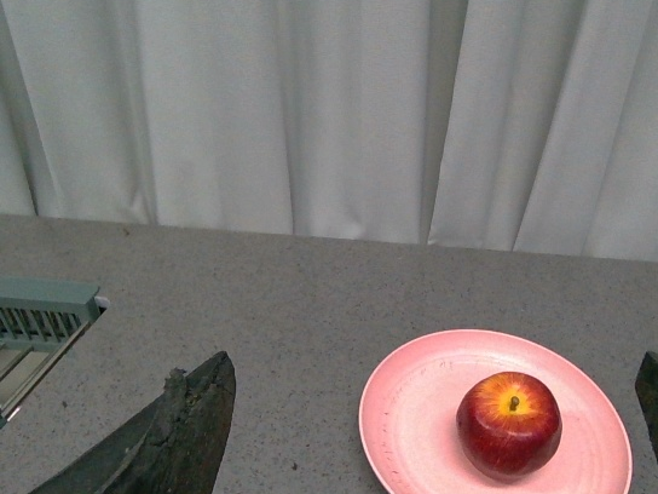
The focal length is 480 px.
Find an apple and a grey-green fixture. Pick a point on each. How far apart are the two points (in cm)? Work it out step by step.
Apple: at (509, 418), depth ~ 35.7 cm
Grey-green fixture: at (46, 314), depth ~ 57.9 cm
Gap across the image ~ 50.6 cm
Depth gap = 57.9 - 35.7 = 22.2 cm
Straight-line distance = sqrt(gap across the image**2 + depth gap**2) = sqrt(50.6**2 + 22.2**2) = 55.3 cm
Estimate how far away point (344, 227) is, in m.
0.719
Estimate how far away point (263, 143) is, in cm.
65.2
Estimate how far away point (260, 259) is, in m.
0.670
